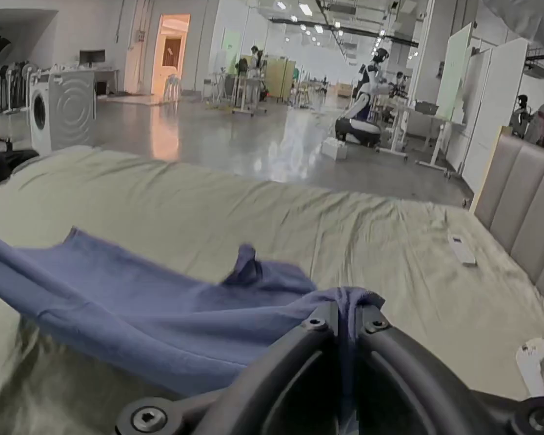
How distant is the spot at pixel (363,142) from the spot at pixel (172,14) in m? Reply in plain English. roughly 6.30 m
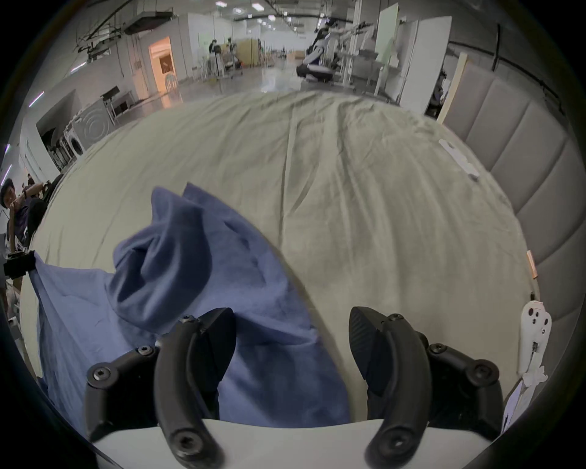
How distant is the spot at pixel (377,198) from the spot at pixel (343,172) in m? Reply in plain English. roughly 0.05 m
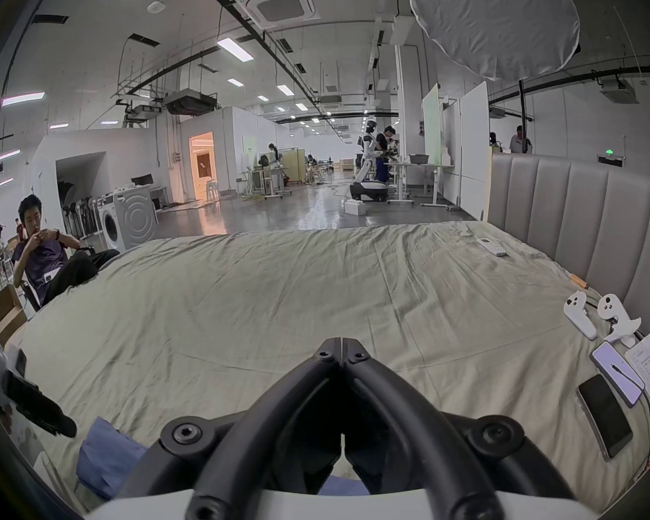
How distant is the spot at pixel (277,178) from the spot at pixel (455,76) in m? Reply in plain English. roughly 6.14 m
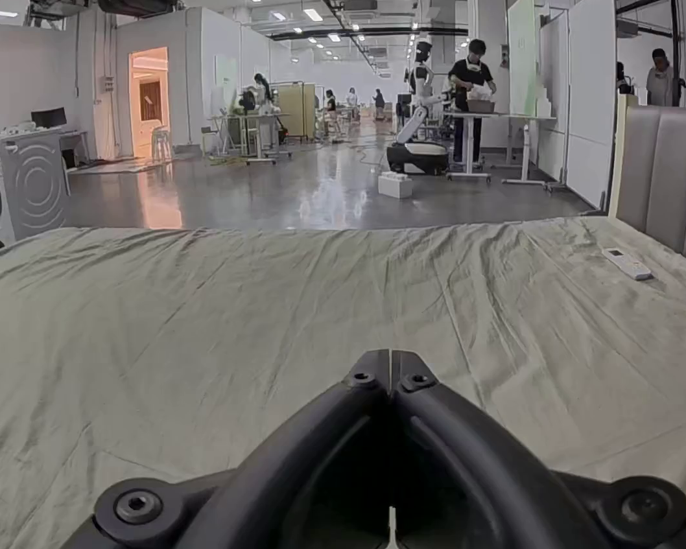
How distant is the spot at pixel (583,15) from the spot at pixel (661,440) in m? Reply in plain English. roughly 3.27 m
